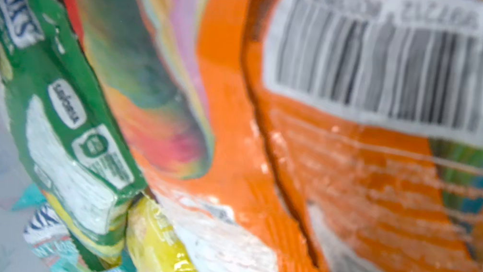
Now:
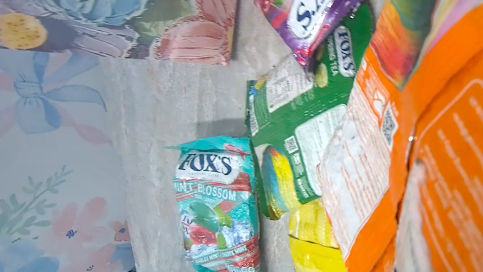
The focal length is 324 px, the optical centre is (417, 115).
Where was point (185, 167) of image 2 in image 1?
[28, 230]
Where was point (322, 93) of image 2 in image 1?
[10, 90]
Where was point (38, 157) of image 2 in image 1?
out of view
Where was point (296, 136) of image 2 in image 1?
[34, 164]
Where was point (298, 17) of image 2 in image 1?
out of view
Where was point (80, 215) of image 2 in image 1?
out of view
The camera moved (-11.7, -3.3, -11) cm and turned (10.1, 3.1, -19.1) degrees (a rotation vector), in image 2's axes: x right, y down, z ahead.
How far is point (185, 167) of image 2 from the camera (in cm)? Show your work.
In image 1: (28, 230)
Lens distortion: small, but non-square pixels can throw off triangulation
Depth by eye ≈ 36.2 cm
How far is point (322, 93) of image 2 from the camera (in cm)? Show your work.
In image 1: (10, 90)
Lens distortion: small
With the camera's turn undone = (10, 90) rotated by (-10.1, -3.1, 19.1) degrees = (1, 7)
Disparity in x = 1 - 322 = -321 px
Pixels from centre = 1 - 417 = -416 px
Depth = (focal length · move right - pixels from centre · move ahead) / disparity = (324 · (-11.7) - (-416) · (-11)) / (-321) = (-3790.8 - 4576) / (-321) = -8366.8 / (-321) = 26.1 cm
